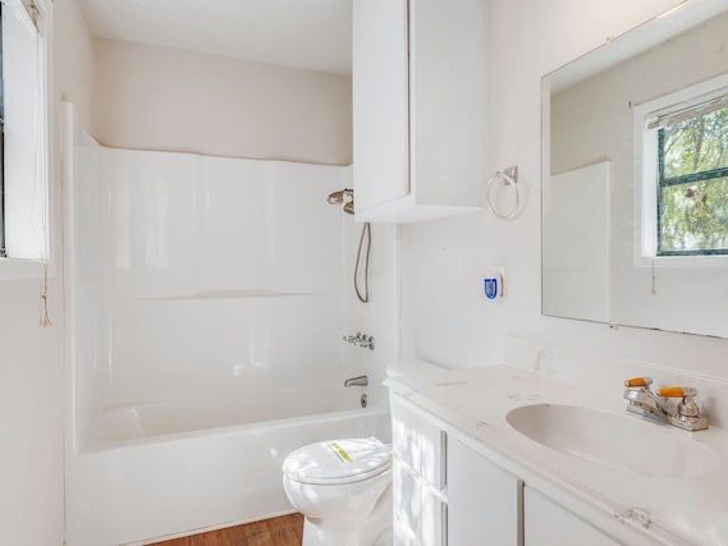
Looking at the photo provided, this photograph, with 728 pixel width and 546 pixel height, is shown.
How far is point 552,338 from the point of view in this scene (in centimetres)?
139

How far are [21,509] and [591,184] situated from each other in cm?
206

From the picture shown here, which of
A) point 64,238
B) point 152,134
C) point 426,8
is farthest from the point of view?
point 152,134

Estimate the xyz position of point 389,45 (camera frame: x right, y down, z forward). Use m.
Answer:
(0.10, -0.89, 1.70)

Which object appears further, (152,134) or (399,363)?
(152,134)

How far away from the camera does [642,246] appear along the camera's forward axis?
1111 millimetres

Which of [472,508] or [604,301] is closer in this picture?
[472,508]

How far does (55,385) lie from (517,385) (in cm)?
182

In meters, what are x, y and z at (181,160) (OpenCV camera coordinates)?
(-1.17, -0.72, 2.82)

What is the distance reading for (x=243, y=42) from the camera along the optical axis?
2729 millimetres

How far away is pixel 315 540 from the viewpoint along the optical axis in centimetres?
170

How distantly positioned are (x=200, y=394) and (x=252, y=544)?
1127mm

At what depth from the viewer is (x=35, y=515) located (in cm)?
156

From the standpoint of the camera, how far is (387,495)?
1708 mm

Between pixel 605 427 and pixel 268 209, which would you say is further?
pixel 268 209

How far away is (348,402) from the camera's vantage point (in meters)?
3.05

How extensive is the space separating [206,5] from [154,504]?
250 centimetres

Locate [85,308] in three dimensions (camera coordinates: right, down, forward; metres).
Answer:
(-1.44, 0.18, 2.28)

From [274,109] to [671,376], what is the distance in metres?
2.82

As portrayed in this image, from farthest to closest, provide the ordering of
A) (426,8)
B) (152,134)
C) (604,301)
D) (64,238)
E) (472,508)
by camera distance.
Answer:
(152,134), (64,238), (426,8), (604,301), (472,508)

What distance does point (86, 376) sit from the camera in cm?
227

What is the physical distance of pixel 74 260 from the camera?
2009 millimetres

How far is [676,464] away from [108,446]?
2.16 metres
